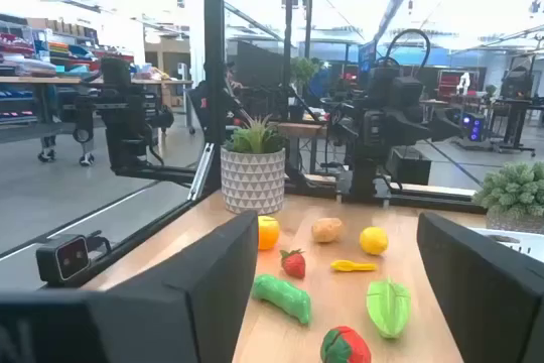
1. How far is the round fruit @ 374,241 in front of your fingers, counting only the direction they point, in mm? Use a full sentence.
The round fruit @ 374,241 lies ahead of the gripper tips, along the gripper axis, by 348 mm.
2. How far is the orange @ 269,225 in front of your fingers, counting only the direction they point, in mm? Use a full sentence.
The orange @ 269,225 lies ahead of the gripper tips, along the gripper axis, by 360 mm.
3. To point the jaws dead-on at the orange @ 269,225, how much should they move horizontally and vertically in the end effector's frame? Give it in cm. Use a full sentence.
The alignment correction needed for the orange @ 269,225 in the tool frame is 6.6 cm to the left and 19.1 cm down.
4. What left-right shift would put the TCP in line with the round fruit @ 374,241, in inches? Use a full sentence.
The off-center distance of the round fruit @ 374,241 from the gripper centerline is 3.8 in to the right.
